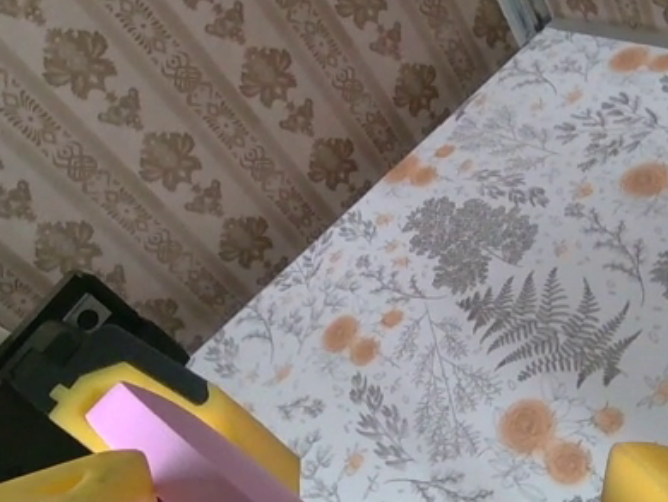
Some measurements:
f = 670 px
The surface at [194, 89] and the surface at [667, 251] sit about 49 centimeters from each other.
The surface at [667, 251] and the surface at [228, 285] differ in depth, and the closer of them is the surface at [667, 251].
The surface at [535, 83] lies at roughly 73 centimeters from the camera.
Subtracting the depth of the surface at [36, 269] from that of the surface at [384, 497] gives -21 centimeters.
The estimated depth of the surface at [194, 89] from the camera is 71 centimeters.
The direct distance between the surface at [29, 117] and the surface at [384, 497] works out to 48 centimeters.
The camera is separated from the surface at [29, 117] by 65 centimeters.
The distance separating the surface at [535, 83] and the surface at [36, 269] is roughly 57 centimeters.
